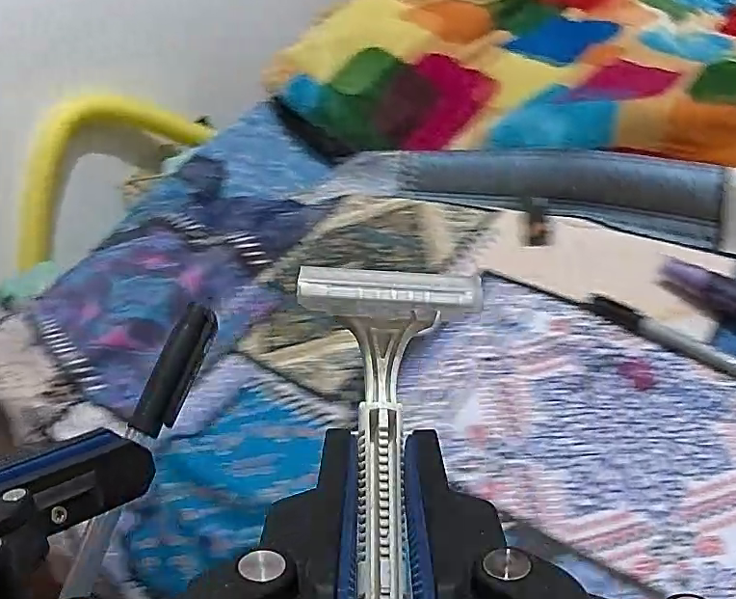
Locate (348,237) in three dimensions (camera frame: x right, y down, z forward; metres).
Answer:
(-0.019, -0.059, 0.571)

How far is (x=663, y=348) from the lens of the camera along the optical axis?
0.368 metres

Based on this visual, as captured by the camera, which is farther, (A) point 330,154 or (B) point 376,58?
(A) point 330,154

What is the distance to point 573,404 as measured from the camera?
361mm

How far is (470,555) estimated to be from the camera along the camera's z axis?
0.085 metres

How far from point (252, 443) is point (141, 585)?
179 mm

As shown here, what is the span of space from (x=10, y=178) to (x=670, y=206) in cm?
119.6

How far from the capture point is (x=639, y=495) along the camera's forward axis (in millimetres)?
302

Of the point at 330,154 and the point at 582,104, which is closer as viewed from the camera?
the point at 582,104

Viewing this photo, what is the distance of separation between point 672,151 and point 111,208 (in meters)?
1.196

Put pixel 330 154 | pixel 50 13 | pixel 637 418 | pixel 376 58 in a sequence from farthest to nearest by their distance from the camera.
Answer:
pixel 50 13, pixel 330 154, pixel 376 58, pixel 637 418

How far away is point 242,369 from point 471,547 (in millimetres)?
405

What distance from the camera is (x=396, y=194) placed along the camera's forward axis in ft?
2.443

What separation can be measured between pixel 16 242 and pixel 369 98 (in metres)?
0.850

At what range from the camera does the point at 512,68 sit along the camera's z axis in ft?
2.355

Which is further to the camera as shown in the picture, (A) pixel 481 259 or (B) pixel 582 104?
(B) pixel 582 104

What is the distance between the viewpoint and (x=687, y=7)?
80.1 cm

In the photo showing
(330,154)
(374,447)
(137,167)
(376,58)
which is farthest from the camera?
(137,167)

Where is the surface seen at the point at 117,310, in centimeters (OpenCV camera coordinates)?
(-24.2, 1.0, 53.9)

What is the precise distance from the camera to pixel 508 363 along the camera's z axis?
0.401 meters

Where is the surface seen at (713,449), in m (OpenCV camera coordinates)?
(0.206, 0.089, 0.305)

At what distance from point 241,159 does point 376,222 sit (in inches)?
12.59

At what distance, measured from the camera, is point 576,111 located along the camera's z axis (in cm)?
56.5
